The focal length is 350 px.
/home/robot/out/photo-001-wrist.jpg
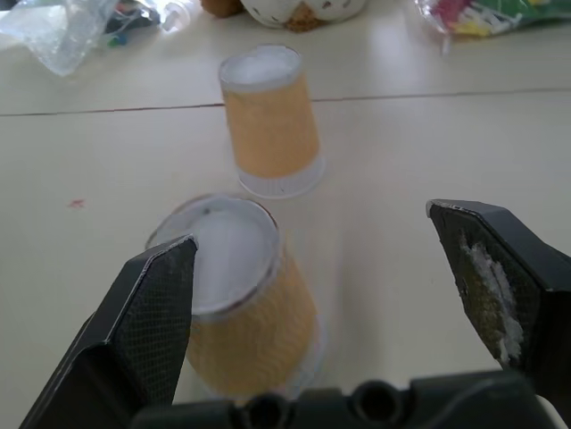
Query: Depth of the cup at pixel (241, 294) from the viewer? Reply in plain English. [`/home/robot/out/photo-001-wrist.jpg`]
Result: Looking through the camera, the cup at pixel (241, 294) is about 10.6 centimetres away.
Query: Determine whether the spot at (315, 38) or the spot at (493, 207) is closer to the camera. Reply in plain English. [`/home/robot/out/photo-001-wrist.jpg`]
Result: From the camera's viewpoint, the closer of the spot at (315, 38) and the spot at (493, 207) is the spot at (493, 207).
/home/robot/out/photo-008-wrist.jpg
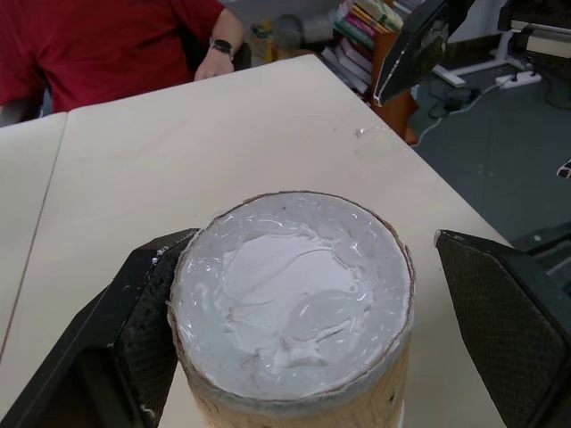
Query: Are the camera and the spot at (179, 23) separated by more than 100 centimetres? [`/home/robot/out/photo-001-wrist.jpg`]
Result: no
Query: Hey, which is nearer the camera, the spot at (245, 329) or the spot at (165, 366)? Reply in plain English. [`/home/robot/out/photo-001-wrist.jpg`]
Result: Of the spot at (245, 329) and the spot at (165, 366), the shallower in depth is the spot at (165, 366).
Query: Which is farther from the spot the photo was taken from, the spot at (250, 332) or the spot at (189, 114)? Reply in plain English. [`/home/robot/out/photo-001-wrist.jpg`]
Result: Of the spot at (250, 332) and the spot at (189, 114), the one sitting further away is the spot at (189, 114).
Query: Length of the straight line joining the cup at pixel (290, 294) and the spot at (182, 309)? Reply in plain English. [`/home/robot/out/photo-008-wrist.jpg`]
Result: Measured in 3D, the distance from the cup at pixel (290, 294) to the spot at (182, 309) is 2.2 centimetres.
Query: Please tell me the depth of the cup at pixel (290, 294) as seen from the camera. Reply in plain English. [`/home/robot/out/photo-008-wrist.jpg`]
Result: The distance between the lens and the cup at pixel (290, 294) is 7.2 centimetres.
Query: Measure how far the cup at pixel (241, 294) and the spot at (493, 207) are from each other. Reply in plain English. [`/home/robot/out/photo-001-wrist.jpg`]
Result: The real-world distance between the cup at pixel (241, 294) and the spot at (493, 207) is approximately 7.0 centimetres.
